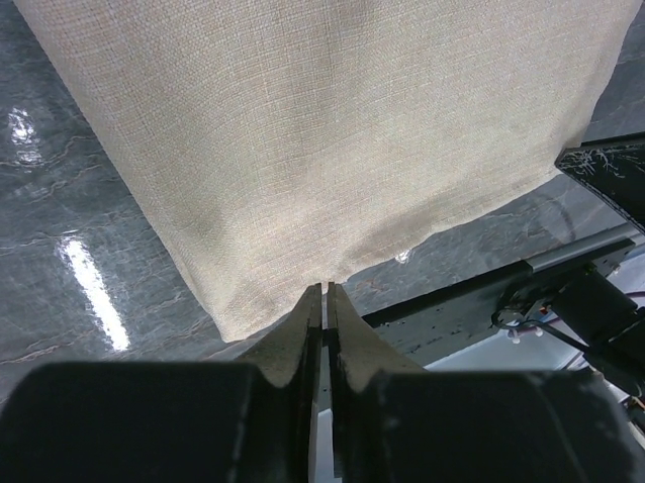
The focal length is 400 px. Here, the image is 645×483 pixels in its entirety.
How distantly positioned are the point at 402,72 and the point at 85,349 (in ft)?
0.639

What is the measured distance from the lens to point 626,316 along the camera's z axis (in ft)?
1.213

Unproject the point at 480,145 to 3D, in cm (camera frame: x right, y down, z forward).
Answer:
(8.6, -5.3, 21.4)

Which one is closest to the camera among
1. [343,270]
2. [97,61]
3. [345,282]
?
[97,61]

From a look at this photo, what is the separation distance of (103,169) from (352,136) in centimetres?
9.8

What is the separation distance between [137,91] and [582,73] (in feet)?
0.745

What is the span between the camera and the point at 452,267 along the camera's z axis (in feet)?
1.000

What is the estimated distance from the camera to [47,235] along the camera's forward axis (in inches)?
5.72

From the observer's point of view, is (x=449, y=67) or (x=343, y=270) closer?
(x=449, y=67)

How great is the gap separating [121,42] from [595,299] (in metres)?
0.446

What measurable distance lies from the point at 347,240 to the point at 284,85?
0.315ft

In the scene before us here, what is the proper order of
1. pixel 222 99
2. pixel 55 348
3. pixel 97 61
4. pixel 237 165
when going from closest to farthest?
pixel 97 61, pixel 222 99, pixel 237 165, pixel 55 348

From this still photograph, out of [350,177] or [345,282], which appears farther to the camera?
[345,282]

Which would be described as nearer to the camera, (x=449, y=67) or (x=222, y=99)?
(x=222, y=99)

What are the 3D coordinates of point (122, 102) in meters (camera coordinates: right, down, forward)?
(-0.064, -0.044, 0.126)

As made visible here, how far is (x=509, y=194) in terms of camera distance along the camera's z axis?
252 millimetres

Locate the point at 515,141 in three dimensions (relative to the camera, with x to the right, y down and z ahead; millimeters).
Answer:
(112, -58, 228)

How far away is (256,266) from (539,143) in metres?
0.186

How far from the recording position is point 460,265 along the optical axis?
308 mm

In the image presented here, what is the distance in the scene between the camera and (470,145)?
0.210 metres

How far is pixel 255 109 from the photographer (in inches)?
5.79

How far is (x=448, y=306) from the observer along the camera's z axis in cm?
35.0

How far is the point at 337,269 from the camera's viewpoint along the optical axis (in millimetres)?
230
